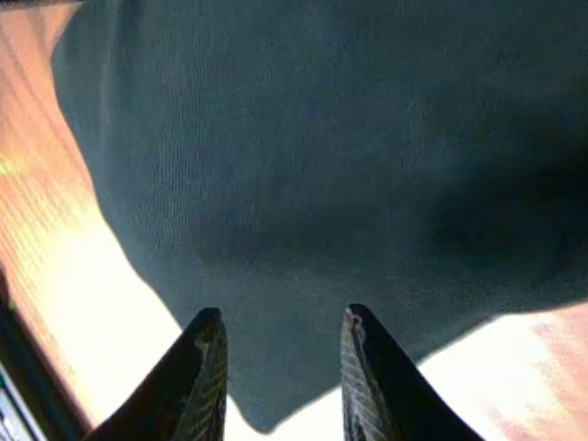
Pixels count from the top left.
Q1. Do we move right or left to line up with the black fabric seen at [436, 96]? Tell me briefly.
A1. Right, judging by the image.

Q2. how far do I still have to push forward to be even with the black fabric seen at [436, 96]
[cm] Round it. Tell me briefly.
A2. Looks like 7 centimeters.

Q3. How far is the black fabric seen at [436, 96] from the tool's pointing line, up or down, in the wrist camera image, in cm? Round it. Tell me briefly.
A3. A correction of 2 centimeters up.

